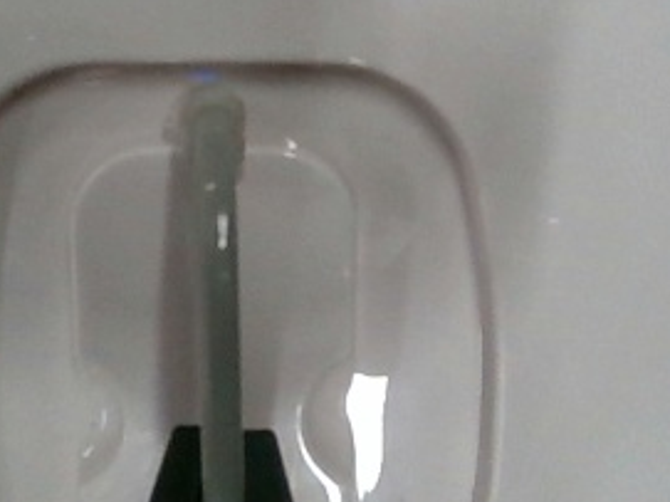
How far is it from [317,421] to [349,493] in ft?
0.049

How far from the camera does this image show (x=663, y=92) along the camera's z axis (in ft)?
0.528

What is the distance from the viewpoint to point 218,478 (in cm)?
14.5

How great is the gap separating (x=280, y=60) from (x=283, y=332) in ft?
0.154

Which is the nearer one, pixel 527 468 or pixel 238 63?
pixel 238 63

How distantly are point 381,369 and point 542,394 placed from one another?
28 mm

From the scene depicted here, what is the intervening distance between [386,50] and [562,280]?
50 mm

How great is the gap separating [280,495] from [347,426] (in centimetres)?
3.5

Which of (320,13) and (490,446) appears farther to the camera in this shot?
(490,446)

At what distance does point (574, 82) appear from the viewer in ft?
0.522

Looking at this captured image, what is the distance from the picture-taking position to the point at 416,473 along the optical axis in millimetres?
176

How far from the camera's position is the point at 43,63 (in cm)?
15.2

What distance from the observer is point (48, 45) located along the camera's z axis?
0.151 meters

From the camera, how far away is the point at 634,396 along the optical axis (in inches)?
6.84

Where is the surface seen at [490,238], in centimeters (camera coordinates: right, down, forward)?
(2.6, -0.2, 16.6)

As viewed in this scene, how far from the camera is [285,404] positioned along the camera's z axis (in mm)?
171

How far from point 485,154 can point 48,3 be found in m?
0.076

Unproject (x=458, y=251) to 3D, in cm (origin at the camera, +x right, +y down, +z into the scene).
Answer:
(2.1, 0.0, 16.6)

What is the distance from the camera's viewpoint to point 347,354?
17.0cm

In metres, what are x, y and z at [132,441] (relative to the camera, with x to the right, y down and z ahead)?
(-0.036, 0.033, 0.171)
